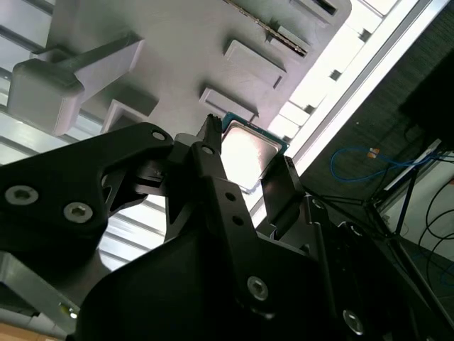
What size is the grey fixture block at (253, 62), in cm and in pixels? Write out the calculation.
Physical size: about 5.5 cm
Endpoints: (228, 47), (281, 80)
Size in pixels = sqrt((281 - 228)^2 + (80 - 47)^2) = 62 px
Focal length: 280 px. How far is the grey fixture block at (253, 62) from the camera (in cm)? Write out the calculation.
Distance from the camera = focal length * physical size / size in pixels = 280 * 5.5 / 62 = 24.8 cm
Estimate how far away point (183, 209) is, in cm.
10.3
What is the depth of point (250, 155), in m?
0.150
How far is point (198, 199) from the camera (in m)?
0.093
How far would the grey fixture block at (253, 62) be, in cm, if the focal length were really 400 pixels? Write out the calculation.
Distance from the camera = focal length * physical size / size in pixels = 400 * 5.5 / 62 = 35.5 cm
